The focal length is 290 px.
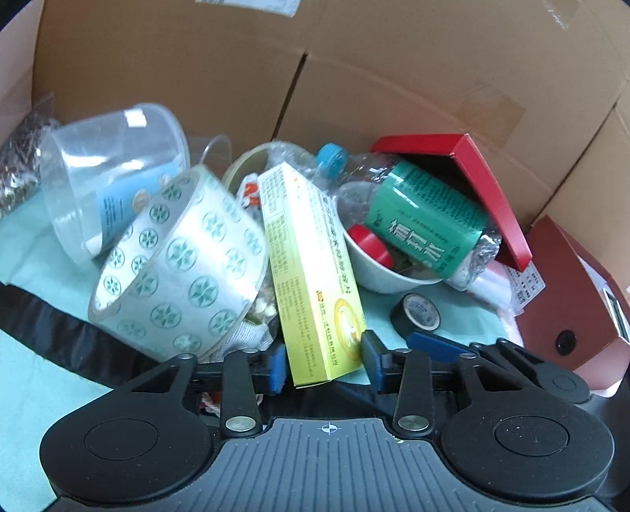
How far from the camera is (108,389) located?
0.364 feet

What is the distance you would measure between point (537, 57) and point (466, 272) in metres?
0.228

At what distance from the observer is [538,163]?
0.259 metres

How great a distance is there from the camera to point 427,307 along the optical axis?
9.32 inches

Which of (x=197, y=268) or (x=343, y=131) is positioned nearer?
(x=197, y=268)

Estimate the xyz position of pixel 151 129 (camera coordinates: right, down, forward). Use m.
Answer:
(-0.106, -0.083, 0.139)

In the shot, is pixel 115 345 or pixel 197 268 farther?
pixel 115 345

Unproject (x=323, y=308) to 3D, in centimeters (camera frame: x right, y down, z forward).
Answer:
(-0.2, 2.0, 14.3)

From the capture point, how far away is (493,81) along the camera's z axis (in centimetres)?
19.6

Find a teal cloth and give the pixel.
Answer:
[24,252]

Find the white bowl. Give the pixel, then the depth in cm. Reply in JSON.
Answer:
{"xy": [394, 276], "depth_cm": 20.6}

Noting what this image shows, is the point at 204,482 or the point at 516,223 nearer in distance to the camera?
the point at 204,482

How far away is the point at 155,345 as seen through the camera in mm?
104

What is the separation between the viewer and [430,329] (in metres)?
0.218

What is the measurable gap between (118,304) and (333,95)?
0.699 feet

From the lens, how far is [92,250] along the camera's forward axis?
13.2 cm

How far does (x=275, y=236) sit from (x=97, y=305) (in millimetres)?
98

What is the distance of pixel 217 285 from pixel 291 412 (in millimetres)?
87

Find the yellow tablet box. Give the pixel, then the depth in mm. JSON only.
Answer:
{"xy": [311, 272], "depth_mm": 146}

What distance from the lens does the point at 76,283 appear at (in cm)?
13.7
